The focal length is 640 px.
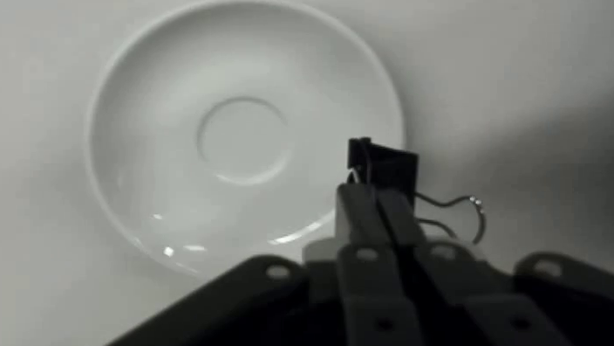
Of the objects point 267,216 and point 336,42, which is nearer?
point 336,42

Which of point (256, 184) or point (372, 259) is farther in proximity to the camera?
point (256, 184)

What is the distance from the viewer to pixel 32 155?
0.815 ft

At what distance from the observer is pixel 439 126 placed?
0.839 feet

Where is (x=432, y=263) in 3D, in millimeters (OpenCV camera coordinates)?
(24, 17, 128)

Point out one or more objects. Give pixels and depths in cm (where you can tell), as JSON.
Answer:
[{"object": "black binder clip", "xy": [396, 166]}, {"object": "white plate", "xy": [244, 47], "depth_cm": 22.7}]

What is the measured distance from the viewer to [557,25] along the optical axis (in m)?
0.240

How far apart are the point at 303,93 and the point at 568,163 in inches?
4.49

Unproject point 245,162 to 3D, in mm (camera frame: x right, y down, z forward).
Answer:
(-25, -4, 252)

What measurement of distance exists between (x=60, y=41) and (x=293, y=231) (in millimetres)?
118

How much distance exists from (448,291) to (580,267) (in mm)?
27

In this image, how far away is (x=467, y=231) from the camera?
0.919 ft

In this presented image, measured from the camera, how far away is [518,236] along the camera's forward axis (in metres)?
0.284

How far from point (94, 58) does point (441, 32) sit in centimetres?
12.9

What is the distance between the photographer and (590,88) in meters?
0.254

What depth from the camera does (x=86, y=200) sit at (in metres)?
0.260

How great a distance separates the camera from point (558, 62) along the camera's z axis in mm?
247

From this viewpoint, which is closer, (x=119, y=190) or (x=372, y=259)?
(x=372, y=259)
